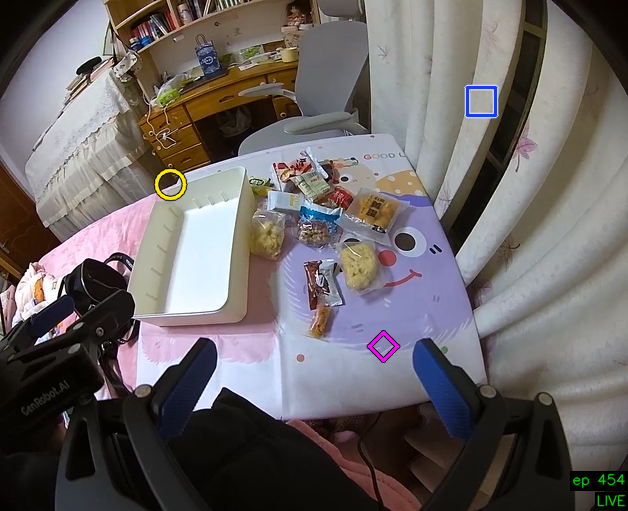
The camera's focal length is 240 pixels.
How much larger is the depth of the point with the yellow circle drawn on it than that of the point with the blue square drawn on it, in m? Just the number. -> 1.242
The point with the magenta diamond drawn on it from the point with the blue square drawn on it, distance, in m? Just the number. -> 0.397
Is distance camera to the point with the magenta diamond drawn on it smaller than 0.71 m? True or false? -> true
